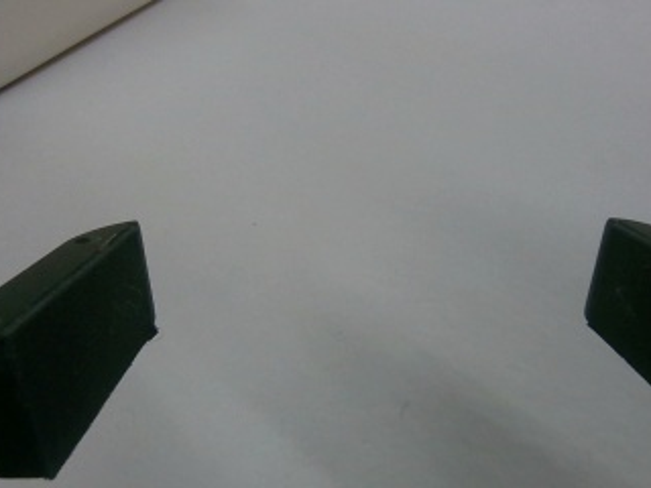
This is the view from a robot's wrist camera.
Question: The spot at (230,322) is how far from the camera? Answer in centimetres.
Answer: 16.8 centimetres.

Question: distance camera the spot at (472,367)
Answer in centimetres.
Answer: 14.0 centimetres.

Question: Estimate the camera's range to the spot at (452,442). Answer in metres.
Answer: 0.127 metres.

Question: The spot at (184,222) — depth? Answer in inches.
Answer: 8.1 inches.

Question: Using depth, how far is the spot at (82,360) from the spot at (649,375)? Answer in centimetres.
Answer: 9.6 centimetres.

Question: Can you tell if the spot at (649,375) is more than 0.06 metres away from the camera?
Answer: Yes.

